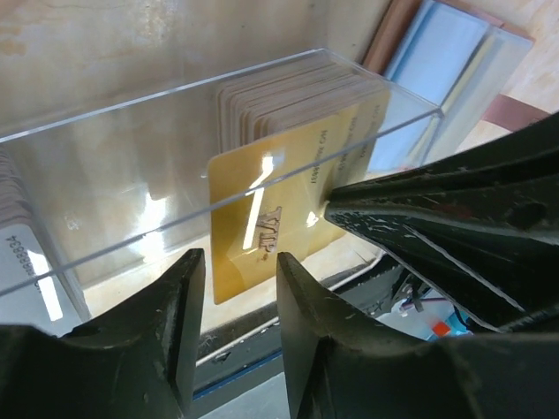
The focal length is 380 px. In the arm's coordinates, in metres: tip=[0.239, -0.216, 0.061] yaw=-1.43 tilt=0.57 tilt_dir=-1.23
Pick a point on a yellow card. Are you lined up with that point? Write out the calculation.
Yellow card: pixel (271, 223)
Where the gripper would land: (229, 251)
Error right in the picture ≈ 0.020 m
Error up in the picture ≈ 0.005 m
Picture right, in the arm's axes = (cos(yaw), sin(yaw)) = (cos(-1.43), sin(-1.43)) = (0.140, -0.990)
Picture up, in the arm's axes = (-sin(yaw), cos(yaw)) = (0.990, 0.140)
Move = error right × picture right + error up × picture up = 0.020 × (0.140, -0.990) + 0.005 × (0.990, 0.140) = (0.008, -0.019) m
New position = tip + move = (0.239, -0.216) + (0.008, -0.019) = (0.247, -0.235) m
Length of the move = √(0.008² + (-0.019)²) = 0.021 m
Lined up (within 0.02 m)? 0.021 ≥ 0.02, so no
